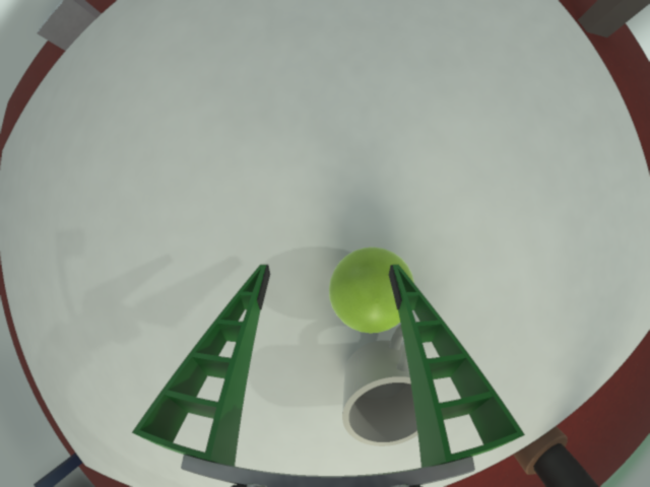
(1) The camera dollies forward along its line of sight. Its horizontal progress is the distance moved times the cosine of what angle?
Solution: around 85 deg
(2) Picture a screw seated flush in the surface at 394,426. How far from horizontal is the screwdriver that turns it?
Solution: around 0 deg
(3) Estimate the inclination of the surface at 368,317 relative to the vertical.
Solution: around 66 deg
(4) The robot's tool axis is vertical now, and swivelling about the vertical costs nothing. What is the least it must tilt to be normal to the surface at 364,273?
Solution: around 36 deg
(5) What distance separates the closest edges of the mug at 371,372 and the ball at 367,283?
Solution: around 0.006 m
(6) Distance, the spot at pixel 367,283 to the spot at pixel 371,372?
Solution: around 0.072 m
